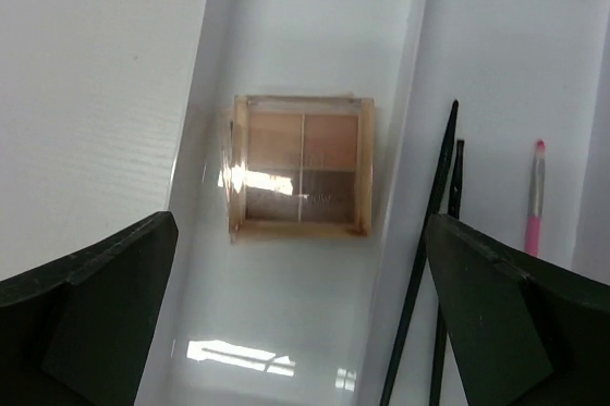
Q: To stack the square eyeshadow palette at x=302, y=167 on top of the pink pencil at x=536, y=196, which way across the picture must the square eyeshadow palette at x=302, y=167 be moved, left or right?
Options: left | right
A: right
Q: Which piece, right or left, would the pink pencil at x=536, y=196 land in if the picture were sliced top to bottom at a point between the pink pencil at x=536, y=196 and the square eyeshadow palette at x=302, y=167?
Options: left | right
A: right
